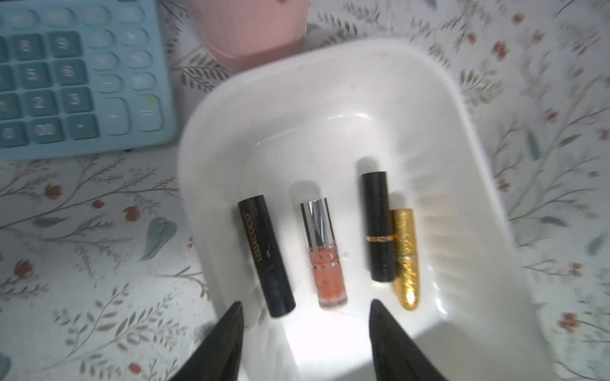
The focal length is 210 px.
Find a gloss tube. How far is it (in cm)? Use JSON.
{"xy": [253, 207], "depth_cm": 14.6}
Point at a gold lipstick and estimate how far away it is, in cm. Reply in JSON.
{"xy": [405, 242], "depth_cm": 16.0}
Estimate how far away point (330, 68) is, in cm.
12.6
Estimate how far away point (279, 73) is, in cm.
11.3
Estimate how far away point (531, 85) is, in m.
0.207
